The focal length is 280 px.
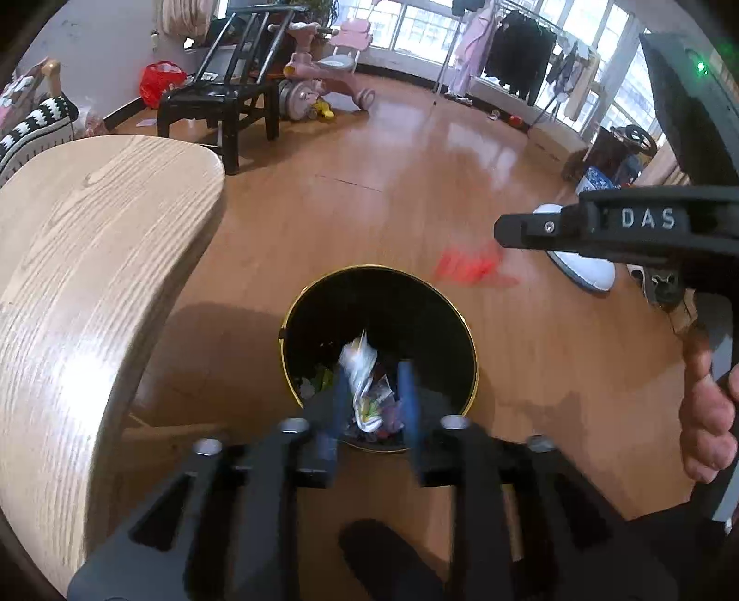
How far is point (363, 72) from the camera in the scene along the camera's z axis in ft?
7.447

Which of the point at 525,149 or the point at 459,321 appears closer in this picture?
the point at 459,321

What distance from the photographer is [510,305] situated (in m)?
0.774

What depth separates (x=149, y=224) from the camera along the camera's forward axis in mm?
119

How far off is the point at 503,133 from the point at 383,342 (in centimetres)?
235.3

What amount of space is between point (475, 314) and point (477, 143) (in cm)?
140.1

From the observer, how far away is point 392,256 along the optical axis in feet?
2.514

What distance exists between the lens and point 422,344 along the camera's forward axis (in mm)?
445

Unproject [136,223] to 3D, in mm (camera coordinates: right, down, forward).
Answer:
(-135, -43, 117)

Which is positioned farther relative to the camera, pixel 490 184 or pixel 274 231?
pixel 490 184

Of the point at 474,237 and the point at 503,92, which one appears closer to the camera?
the point at 474,237

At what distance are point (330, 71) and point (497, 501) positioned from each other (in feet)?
5.295

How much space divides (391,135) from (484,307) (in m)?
1.027

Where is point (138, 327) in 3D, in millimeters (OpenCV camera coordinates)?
(-98, 12, 90)

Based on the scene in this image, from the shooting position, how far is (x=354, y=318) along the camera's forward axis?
459mm

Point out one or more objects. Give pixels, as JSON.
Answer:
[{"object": "crumpled white printed wrapper", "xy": [362, 377]}]

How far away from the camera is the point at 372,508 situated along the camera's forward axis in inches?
16.38

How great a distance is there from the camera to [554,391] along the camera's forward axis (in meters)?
0.640
